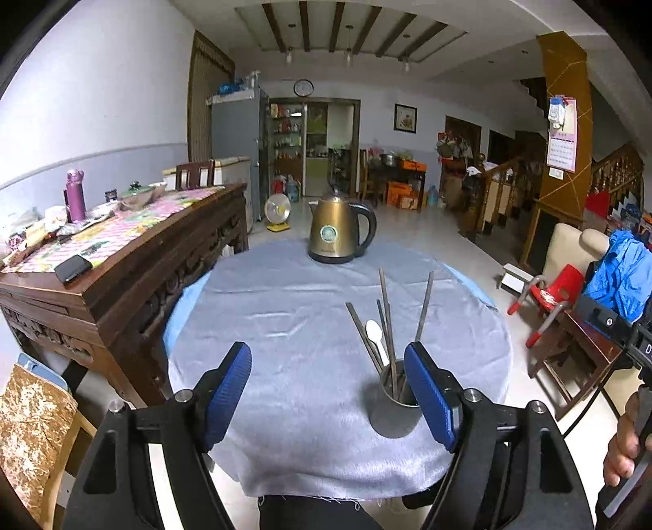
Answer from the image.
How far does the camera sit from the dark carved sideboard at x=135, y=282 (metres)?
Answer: 0.396 m.
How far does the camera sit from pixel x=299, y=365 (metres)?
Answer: 0.409 m.
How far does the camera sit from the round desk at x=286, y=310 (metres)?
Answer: 0.544 m.
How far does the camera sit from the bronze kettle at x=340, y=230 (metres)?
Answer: 0.722 m.
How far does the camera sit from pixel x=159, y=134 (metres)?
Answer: 1.607 m.
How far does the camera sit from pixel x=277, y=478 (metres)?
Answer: 0.255 m.
